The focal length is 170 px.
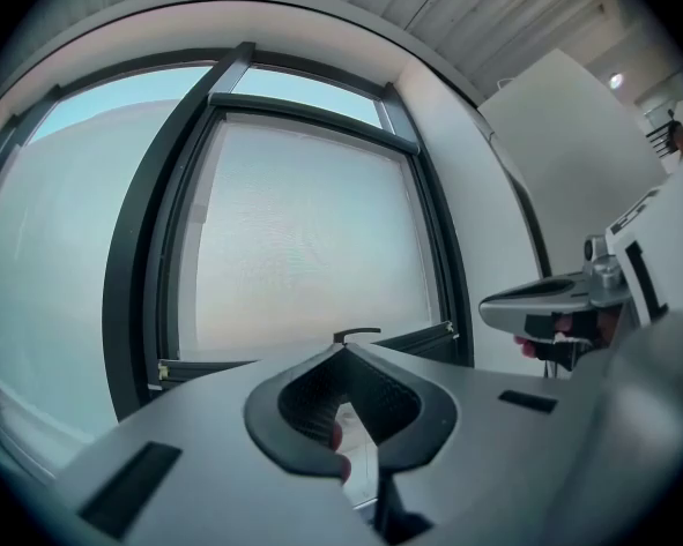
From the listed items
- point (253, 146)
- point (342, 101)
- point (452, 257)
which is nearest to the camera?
point (253, 146)

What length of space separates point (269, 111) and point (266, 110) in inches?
0.47

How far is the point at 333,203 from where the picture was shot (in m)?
0.532

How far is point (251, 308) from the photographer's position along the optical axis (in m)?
0.386

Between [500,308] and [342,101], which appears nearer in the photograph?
[500,308]

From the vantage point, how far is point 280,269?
0.431 metres

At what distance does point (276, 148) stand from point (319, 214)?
286mm

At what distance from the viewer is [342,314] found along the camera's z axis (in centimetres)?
47.5

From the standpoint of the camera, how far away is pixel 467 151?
47.9cm

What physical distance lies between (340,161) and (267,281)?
0.505 metres

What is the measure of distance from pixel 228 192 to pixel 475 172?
2.636ft

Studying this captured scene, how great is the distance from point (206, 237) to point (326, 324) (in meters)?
0.382

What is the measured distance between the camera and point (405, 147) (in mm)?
613

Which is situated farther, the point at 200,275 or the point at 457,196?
the point at 457,196

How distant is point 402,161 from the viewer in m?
0.697

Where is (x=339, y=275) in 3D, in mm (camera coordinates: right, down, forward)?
(-7, 7, 493)

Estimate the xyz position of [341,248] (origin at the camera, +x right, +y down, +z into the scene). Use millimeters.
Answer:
(0, -72, 512)

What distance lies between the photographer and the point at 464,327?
0.516m

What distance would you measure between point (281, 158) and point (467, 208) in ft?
2.201

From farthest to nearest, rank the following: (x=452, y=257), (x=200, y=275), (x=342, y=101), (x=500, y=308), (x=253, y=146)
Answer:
(x=342, y=101) > (x=452, y=257) > (x=253, y=146) > (x=200, y=275) > (x=500, y=308)

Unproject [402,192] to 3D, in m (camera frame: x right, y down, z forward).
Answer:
(0.264, -0.347, 0.681)

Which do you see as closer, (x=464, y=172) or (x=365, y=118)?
(x=464, y=172)

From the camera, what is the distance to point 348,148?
2.010 ft
